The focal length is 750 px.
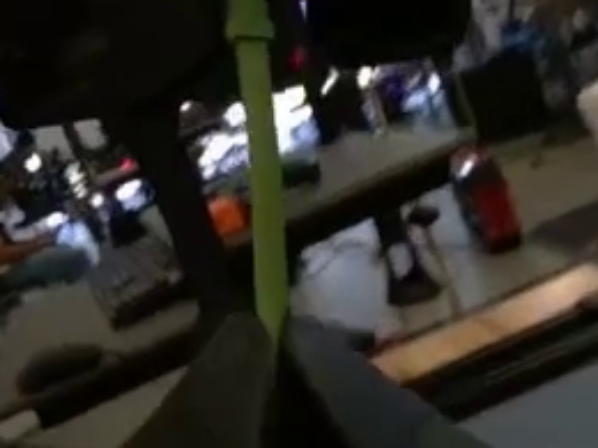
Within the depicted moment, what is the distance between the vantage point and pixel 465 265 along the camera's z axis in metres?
3.441

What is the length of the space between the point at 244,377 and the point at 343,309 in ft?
10.990

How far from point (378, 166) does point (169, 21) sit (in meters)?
1.032

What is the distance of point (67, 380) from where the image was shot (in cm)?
97.2

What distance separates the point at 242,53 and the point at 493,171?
3.496 meters

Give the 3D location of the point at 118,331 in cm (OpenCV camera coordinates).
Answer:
(-26.7, 15.9, 108.1)

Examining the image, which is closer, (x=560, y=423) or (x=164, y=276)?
(x=560, y=423)

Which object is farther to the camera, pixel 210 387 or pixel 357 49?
pixel 357 49

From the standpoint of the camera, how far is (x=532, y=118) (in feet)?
16.100

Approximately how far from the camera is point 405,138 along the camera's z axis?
1.247 m

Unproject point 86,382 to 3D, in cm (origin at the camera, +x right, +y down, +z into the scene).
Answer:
(-28.3, 21.0, 96.7)

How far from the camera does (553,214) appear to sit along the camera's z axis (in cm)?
368.3

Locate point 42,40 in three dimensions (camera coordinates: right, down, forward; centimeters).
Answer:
(-5.3, -3.8, 14.9)

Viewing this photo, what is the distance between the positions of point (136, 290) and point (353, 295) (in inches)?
96.34

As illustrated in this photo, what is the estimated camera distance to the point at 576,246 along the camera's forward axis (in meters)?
3.234

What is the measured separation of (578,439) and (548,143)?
446.8cm

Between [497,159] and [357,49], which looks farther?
[497,159]

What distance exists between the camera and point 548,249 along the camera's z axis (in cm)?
330.4

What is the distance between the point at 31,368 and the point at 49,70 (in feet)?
3.029

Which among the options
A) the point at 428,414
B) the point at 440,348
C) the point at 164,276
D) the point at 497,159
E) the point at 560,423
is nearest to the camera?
the point at 428,414

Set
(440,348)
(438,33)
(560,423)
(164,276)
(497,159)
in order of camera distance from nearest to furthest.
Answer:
(438,33), (560,423), (440,348), (164,276), (497,159)

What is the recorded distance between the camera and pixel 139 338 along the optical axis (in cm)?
101.4

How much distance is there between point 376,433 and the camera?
0.072 meters
